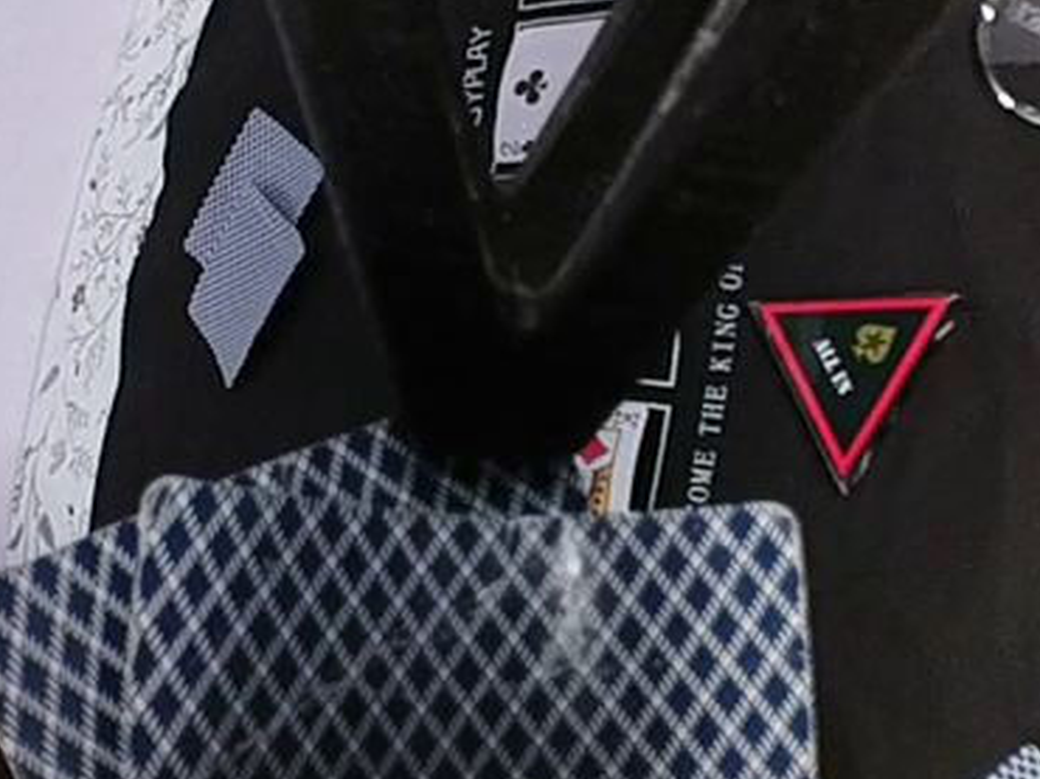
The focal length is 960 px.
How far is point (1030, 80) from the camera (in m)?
0.261
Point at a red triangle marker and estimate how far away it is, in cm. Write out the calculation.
Position in the image: (850, 355)
Opposite edges: (855, 298), (865, 470)
Span in pixels = sqrt((865 - 855)^2 + (470 - 298)^2) = 172 px
Physical span ≈ 5.3 cm
Distance = focal length * physical span / span in pixels = 960 * 5.3 / 172 = 29.6 cm
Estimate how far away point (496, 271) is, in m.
0.070
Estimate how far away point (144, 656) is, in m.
0.065
